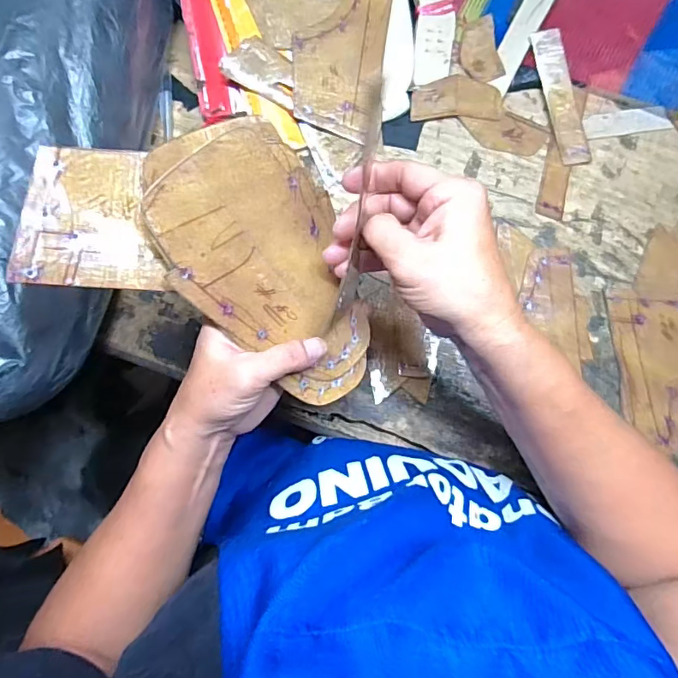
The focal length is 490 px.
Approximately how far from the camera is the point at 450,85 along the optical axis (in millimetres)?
445

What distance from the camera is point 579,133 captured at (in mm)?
434

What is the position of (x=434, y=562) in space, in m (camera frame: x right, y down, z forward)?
(0.049, 0.113, 0.250)

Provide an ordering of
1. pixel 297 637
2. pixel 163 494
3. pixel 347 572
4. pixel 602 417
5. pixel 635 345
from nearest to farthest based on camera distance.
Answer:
pixel 297 637 → pixel 347 572 → pixel 602 417 → pixel 163 494 → pixel 635 345

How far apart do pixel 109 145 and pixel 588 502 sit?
1.431 ft

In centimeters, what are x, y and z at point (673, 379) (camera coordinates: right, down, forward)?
(27.9, 3.3, 40.6)

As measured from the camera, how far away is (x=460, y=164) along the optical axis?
17.58 inches

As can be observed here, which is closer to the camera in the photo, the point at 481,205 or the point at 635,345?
the point at 481,205

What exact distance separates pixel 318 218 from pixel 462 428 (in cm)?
21.9

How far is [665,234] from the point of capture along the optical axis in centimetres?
42.4

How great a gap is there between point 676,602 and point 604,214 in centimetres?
31.2

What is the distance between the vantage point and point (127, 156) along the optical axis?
0.27 metres

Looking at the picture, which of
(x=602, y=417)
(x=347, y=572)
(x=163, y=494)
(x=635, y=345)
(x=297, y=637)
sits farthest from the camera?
(x=635, y=345)

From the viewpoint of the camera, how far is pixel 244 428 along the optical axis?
1.064ft

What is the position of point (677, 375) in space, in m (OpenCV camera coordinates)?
(0.283, 0.030, 0.406)

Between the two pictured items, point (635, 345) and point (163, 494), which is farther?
point (635, 345)

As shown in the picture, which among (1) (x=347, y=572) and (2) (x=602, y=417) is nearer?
(1) (x=347, y=572)

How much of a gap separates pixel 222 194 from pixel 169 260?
49 mm

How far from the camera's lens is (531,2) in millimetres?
437

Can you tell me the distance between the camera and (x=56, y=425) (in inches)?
43.50

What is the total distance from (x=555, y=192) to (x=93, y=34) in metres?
0.41

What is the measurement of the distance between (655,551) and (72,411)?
116.6 centimetres

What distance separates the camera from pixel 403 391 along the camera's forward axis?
419 millimetres
